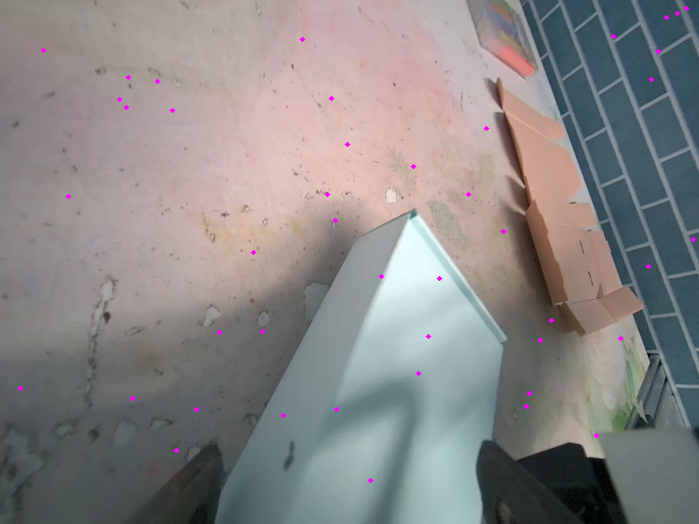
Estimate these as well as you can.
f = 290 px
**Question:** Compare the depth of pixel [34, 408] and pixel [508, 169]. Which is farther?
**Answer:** pixel [508, 169]

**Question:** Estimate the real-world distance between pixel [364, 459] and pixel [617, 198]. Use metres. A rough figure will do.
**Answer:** 0.73 meters

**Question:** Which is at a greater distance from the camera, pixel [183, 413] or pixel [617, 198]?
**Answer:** pixel [617, 198]

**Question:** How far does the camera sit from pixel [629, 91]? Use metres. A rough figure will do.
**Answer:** 0.56 meters

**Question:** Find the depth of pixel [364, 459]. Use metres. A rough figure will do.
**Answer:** 0.10 meters

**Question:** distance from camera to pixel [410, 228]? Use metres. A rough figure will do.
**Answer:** 0.14 meters

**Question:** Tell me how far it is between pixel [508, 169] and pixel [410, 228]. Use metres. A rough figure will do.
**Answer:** 0.30 meters

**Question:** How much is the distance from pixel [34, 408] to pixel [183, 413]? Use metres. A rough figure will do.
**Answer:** 0.04 meters

